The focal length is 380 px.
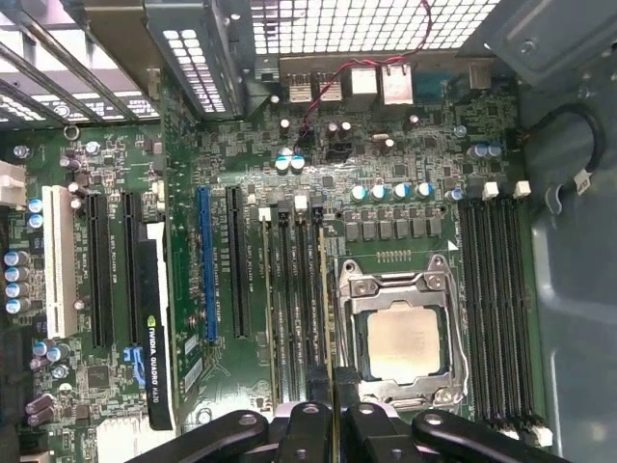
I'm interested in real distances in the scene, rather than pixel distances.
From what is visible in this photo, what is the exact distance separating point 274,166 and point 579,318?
0.648 feet

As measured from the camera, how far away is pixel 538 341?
0.790 feet

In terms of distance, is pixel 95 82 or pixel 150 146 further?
pixel 150 146

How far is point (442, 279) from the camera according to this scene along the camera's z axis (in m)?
0.24

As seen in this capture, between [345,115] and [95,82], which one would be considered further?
[345,115]

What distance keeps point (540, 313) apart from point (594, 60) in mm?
148

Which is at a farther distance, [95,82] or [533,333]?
[533,333]

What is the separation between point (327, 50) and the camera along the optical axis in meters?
0.20

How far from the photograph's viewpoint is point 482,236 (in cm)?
23.9

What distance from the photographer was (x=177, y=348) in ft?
0.53

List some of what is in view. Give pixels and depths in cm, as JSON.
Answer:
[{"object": "motherboard", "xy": [240, 175], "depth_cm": 23.5}, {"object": "processor socket", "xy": [405, 338], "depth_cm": 22.9}]

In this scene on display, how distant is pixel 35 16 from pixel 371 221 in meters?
0.18

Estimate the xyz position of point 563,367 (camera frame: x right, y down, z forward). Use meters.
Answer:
(0.153, 0.078, 0.225)

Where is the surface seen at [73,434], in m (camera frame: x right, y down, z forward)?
(-0.137, 0.116, 0.222)

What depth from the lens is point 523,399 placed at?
0.776 feet

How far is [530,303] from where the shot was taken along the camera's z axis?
0.24 meters

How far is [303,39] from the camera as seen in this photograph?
18.9cm

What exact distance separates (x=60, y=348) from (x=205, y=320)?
8.8 cm
